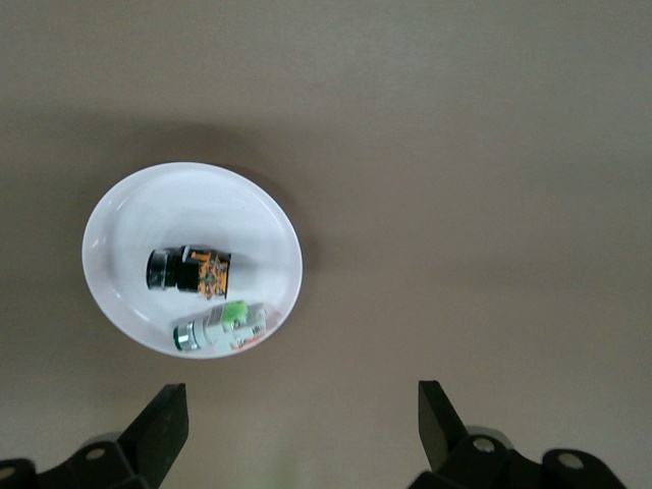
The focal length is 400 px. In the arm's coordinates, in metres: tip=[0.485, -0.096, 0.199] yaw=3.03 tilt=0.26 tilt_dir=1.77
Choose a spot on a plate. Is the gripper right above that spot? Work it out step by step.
Plate: at (121, 215)
Spot straight below the gripper: (295, 239)
Gap right in the image ≈ -0.144 m
Gap up in the image ≈ 0.023 m
Image right, in the arm's axes = (cos(yaw), sin(yaw)) = (cos(3.03), sin(3.03)) = (-0.994, 0.111)
Image up, in the arm's axes = (-sin(yaw), cos(yaw)) = (-0.111, -0.994)
Move = gap right · image right + gap up · image up = -0.144 · (-0.994, 0.111) + 0.023 · (-0.111, -0.994) = (0.141, -0.039) m
Target = tip + move = (0.485, -0.096) + (0.141, -0.039) = (0.626, -0.135) m
Length of the move = √(0.141² + (-0.039)²) = 0.146 m
Lined up (within 0.02 m)? 0.146 ≥ 0.02, so no
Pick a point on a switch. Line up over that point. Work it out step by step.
Switch: at (218, 326)
Spot straight below the gripper: (295, 239)
Gap right in the image ≈ -0.069 m
Gap up in the image ≈ -0.070 m
Image right, in the arm's axes = (cos(yaw), sin(yaw)) = (cos(3.03), sin(3.03)) = (-0.994, 0.111)
Image up, in the arm's axes = (-sin(yaw), cos(yaw)) = (-0.111, -0.994)
Move = gap right · image right + gap up · image up = -0.069 · (-0.994, 0.111) + (-0.070) · (-0.111, -0.994) = (0.076, 0.062) m
Target = tip + move = (0.485, -0.096) + (0.076, 0.062) = (0.561, -0.034) m
Length of the move = √(0.076² + 0.062²) = 0.098 m
Lined up to begin with (within 0.02 m)? 0.098 ≥ 0.02, so no
